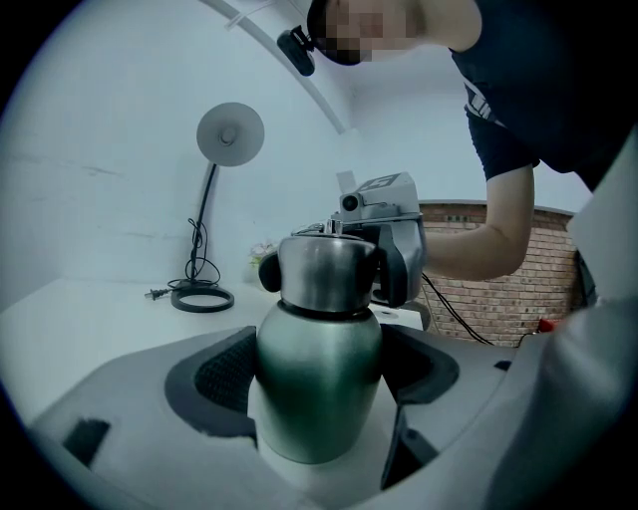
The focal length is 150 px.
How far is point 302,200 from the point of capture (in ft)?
2.803

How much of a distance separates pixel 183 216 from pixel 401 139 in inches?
66.18

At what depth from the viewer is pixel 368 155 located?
1239 millimetres

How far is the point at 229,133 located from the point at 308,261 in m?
0.386

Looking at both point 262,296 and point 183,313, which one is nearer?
point 183,313

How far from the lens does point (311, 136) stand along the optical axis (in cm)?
90.3

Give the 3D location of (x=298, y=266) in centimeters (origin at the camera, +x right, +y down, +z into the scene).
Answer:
(-1.0, 0.7, 7.7)

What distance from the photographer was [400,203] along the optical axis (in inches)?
5.30

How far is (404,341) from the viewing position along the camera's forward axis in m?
0.073

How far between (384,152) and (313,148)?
713mm

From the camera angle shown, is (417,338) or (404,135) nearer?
(417,338)

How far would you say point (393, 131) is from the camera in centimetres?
113.9

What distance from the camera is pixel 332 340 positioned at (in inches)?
2.78

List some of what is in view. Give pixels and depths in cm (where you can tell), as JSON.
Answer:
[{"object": "lamp", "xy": [230, 132], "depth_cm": 25.7}, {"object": "bottle", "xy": [320, 398]}]

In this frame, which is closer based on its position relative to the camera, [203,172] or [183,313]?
[183,313]

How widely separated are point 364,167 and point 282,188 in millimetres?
931

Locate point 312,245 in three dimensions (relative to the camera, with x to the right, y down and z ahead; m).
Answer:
(-0.003, -0.004, 0.073)

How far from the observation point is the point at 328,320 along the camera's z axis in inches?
2.96
